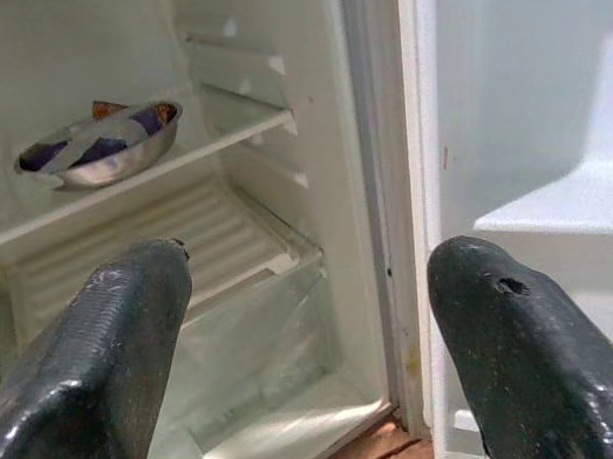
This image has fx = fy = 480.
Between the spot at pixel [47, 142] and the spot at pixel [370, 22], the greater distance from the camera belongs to the spot at pixel [47, 142].
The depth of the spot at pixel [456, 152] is 31.4 centimetres.
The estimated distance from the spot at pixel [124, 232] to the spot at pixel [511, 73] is 53.3 centimetres.
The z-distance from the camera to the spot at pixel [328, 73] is 41.5 centimetres.
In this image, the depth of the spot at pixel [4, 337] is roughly 55.0 centimetres.
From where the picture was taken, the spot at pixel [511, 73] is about 32.5 centimetres away.
